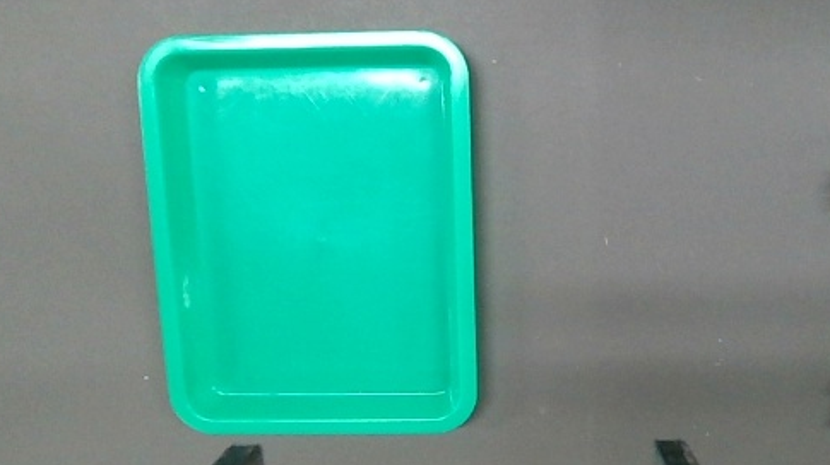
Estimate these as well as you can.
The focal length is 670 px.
Question: How wide does the tray at <310, 156> measure? Round it. Reply in plain English.
Answer: I'd put it at 10 inches.

